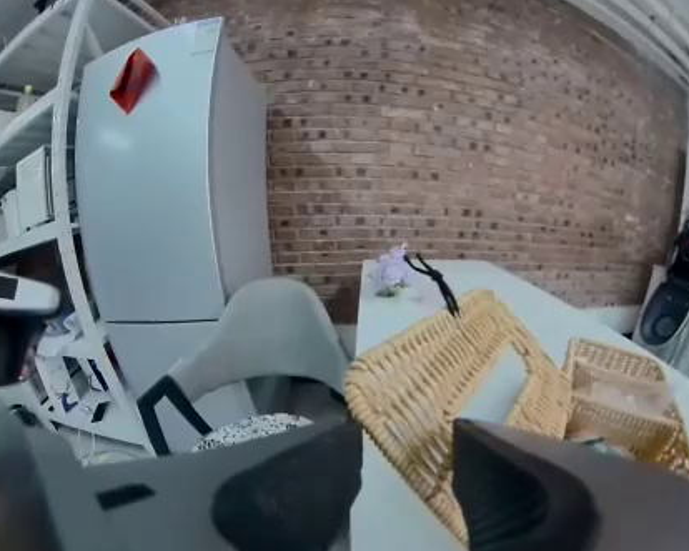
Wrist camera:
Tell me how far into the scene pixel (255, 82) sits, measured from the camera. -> 89.9 centimetres
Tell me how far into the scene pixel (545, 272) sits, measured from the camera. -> 127.0 centimetres
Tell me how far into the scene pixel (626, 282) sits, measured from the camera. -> 122.4 centimetres
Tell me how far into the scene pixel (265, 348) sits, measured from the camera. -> 72.4 centimetres
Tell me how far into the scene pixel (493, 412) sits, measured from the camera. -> 26.1 centimetres
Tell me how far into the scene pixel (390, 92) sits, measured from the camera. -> 108.7 centimetres
